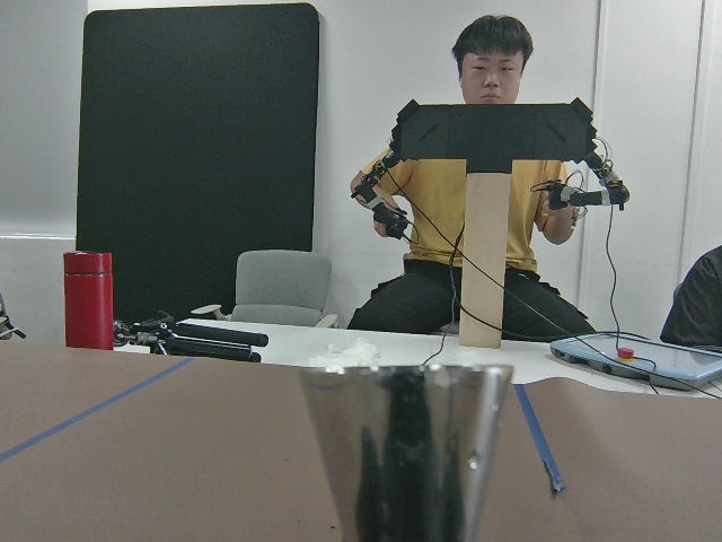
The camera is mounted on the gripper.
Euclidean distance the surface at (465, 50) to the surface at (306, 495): 1.39 meters
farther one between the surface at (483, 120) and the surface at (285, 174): the surface at (285, 174)
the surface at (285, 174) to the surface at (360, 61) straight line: 0.63 meters
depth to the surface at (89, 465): 0.38 meters
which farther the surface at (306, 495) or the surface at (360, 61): the surface at (360, 61)
